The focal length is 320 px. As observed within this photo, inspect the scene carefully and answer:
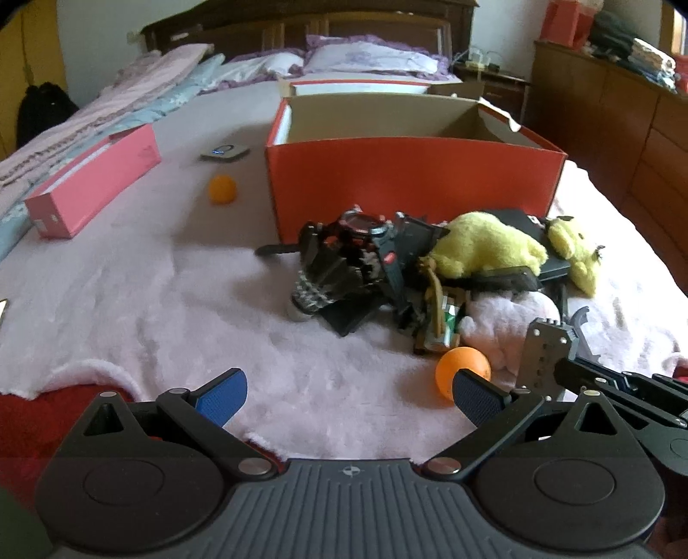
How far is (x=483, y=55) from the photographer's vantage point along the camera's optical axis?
4.592ft

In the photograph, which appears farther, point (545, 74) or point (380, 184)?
point (545, 74)

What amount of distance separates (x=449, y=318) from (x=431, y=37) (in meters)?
1.947

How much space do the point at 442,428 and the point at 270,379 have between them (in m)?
0.133

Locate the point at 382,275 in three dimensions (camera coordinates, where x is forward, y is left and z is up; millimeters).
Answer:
(256, -25, 15)

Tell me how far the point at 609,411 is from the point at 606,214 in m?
0.554

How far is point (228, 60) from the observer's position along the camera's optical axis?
1.434 m

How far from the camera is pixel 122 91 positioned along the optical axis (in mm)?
857

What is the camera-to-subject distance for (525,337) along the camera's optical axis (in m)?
0.226

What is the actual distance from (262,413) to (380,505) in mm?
186

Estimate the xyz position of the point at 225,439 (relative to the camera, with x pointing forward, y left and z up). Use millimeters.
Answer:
(70, 31, -36)

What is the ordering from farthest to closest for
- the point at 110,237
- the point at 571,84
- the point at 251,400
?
1. the point at 571,84
2. the point at 110,237
3. the point at 251,400

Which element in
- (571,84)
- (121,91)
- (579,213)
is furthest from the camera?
(571,84)

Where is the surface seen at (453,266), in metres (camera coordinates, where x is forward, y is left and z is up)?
(0.259, -0.085, 0.023)

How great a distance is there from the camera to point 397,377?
239 mm

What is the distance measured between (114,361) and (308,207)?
24.4 cm

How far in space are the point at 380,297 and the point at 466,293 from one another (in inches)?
2.88

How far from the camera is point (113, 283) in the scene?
1.015 feet

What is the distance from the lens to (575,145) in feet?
4.224

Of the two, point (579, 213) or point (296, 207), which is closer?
point (296, 207)

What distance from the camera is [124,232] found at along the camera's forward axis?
382mm

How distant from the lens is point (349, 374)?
24.2cm

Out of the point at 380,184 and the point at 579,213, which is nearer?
the point at 380,184
